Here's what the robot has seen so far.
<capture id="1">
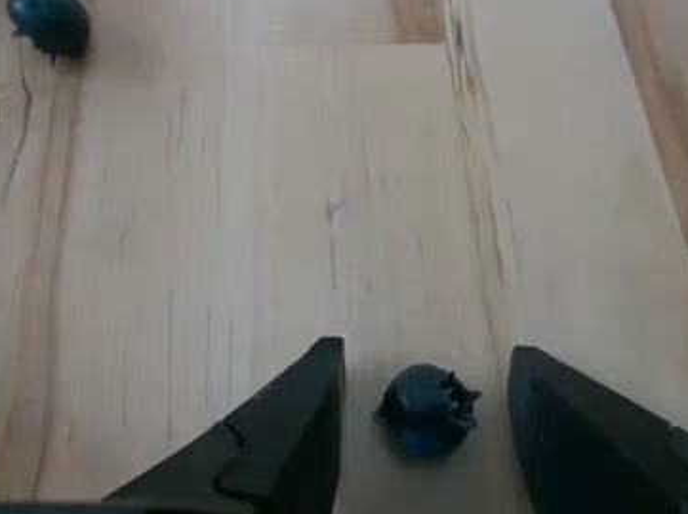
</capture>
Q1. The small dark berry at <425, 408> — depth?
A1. 0.10 m

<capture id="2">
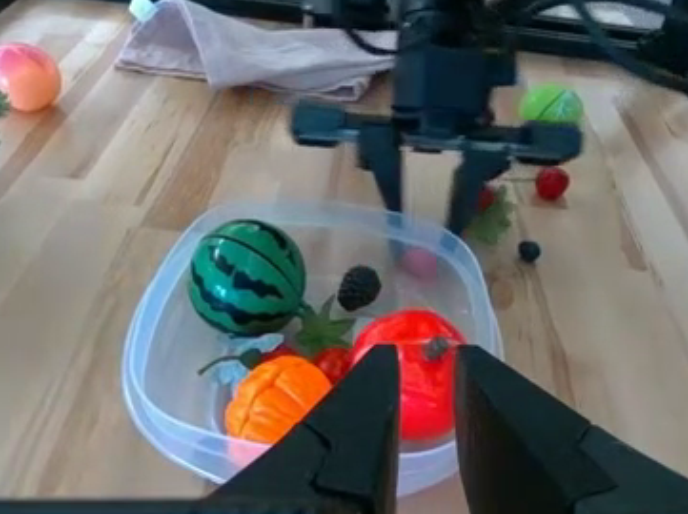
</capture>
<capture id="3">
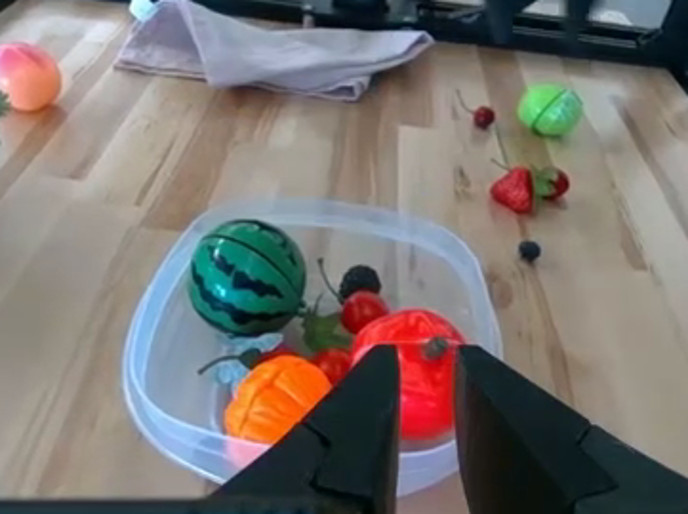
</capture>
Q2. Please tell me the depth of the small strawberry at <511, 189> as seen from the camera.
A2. 0.47 m

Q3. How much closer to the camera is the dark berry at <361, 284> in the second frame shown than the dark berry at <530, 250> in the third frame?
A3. 0.07 m

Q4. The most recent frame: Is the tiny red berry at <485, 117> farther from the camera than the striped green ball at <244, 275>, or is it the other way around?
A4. The tiny red berry

